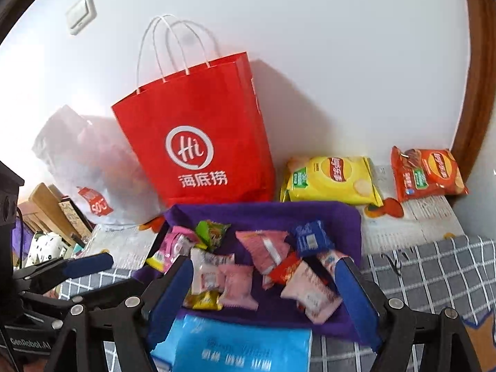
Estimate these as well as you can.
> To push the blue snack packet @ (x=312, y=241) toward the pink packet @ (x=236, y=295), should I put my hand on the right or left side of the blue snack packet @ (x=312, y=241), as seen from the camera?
right
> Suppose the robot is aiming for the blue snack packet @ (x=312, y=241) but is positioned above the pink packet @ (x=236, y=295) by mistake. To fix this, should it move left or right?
right
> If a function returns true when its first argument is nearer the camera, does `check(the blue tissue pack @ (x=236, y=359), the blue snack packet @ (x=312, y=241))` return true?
yes
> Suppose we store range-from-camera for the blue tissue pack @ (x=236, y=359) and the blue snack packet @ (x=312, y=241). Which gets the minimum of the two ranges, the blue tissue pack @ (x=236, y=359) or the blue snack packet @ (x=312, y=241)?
the blue tissue pack
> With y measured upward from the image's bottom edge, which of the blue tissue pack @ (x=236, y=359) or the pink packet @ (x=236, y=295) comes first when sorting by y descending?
the pink packet
